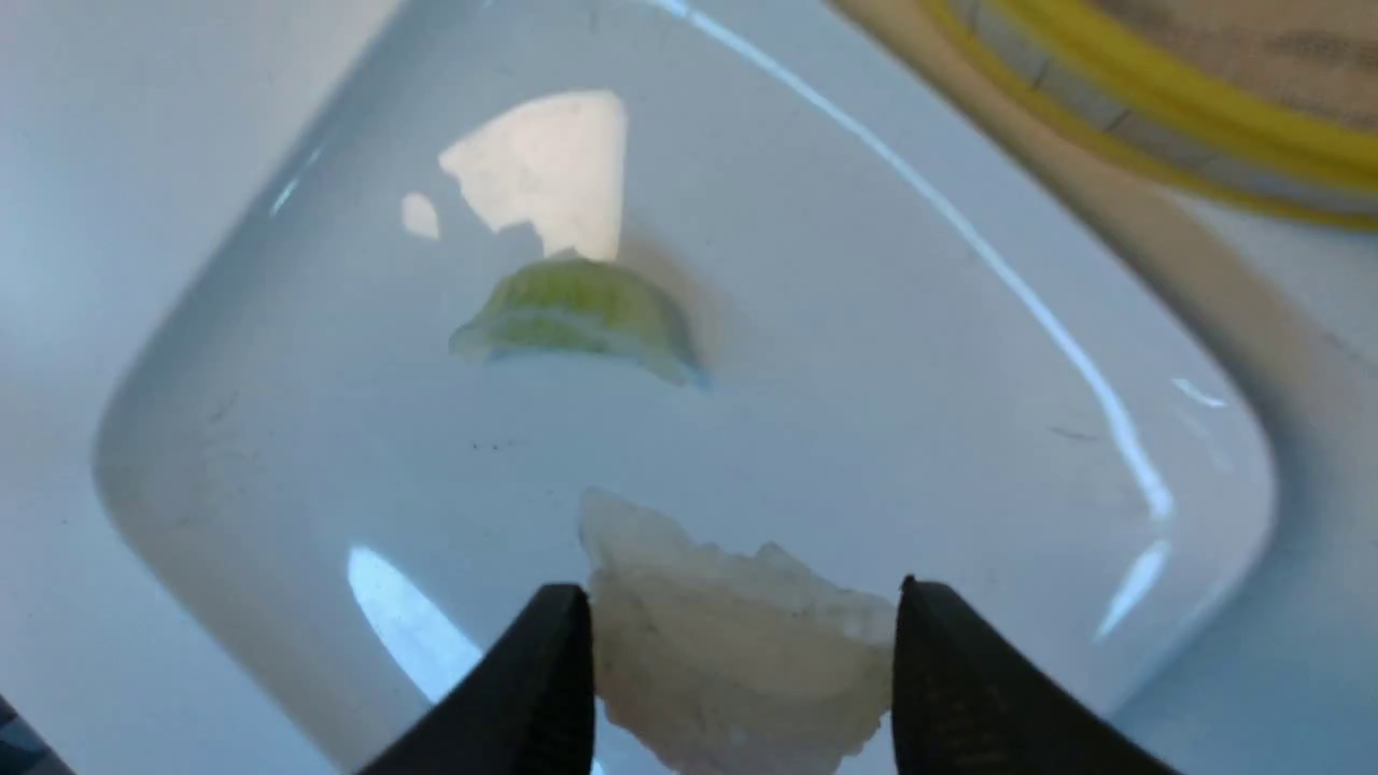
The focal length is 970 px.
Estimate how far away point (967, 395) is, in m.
0.237
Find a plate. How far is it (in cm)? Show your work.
Pixel: (964, 421)
Endpoints: (112, 404), (1180, 325)
Apparent size = √((1180 - 112)² + (404 - 325)²) = 1071 px
Real size ≈ 27.3 cm
Distance = focal length · real size / apparent size = 970 · 27.3 / 1071 = 24.7 cm
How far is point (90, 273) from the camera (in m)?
0.287
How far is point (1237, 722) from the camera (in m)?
0.233
